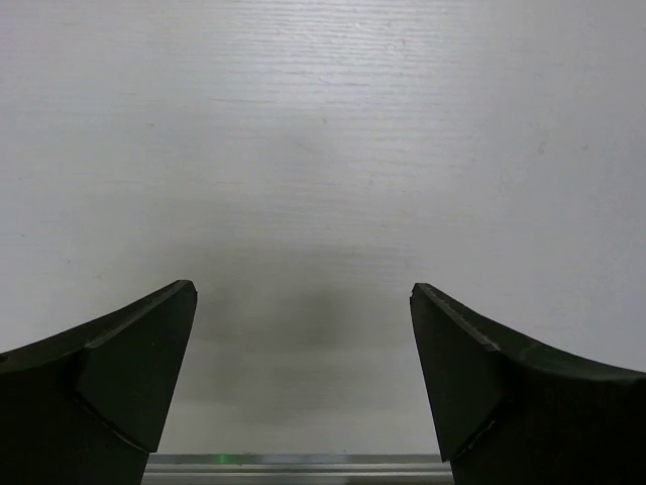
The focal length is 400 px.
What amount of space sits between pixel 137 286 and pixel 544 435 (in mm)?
214

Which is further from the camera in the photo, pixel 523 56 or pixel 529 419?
pixel 523 56

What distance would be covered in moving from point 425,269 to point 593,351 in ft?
0.413

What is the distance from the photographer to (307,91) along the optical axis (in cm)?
20.5

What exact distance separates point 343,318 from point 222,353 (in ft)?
0.249

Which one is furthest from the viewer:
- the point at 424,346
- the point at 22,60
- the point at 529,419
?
the point at 22,60

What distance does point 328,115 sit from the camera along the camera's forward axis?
0.684 ft

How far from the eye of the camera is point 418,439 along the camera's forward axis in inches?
10.23

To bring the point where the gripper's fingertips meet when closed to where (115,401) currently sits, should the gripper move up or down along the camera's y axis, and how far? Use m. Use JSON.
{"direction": "down", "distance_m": 0.020}

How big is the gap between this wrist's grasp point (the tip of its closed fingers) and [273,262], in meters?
0.080

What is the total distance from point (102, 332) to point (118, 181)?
14.2 centimetres

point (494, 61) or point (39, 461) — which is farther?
point (494, 61)

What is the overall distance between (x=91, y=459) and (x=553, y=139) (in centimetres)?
24.6

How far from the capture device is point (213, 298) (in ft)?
0.755

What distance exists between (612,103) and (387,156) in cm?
12.6

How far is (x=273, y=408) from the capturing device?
0.818ft

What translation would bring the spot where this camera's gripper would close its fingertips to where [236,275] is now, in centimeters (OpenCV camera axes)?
(-4.0, 0.0, 7.8)

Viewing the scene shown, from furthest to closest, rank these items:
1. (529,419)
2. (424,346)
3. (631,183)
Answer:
(631,183) → (424,346) → (529,419)

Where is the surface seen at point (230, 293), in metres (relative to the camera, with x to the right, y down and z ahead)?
(-0.049, 0.027, 0.230)

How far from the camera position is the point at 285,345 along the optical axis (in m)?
0.239

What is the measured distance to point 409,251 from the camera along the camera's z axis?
228mm

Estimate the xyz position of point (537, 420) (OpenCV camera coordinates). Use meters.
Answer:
(0.037, 0.029, 0.065)

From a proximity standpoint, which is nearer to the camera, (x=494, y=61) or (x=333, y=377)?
(x=494, y=61)

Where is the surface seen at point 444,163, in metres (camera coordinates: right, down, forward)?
(0.071, -0.046, 0.217)

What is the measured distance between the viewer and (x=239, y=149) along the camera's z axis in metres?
0.211

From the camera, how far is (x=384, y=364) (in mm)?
245

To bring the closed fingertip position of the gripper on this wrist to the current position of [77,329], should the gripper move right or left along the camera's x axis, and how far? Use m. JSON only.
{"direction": "left", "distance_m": 0.053}
